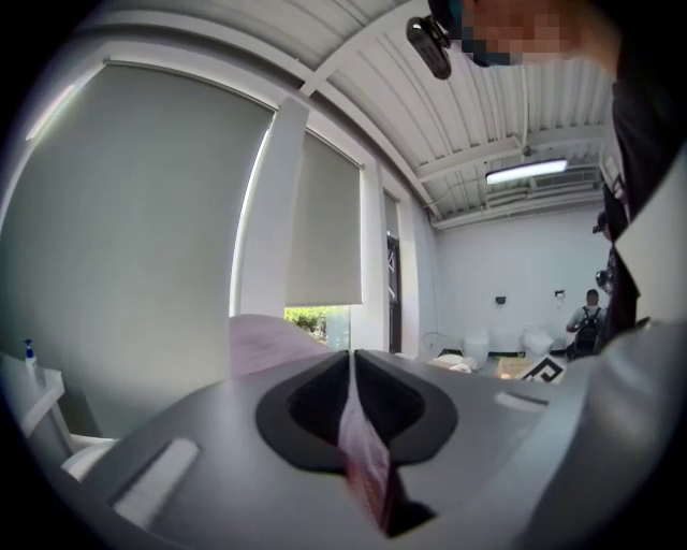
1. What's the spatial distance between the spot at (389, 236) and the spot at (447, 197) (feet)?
That's roughly 5.2 feet.
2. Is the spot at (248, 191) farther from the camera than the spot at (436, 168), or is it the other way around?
The spot at (436, 168) is the more distant one.
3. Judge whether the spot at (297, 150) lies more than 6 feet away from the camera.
No
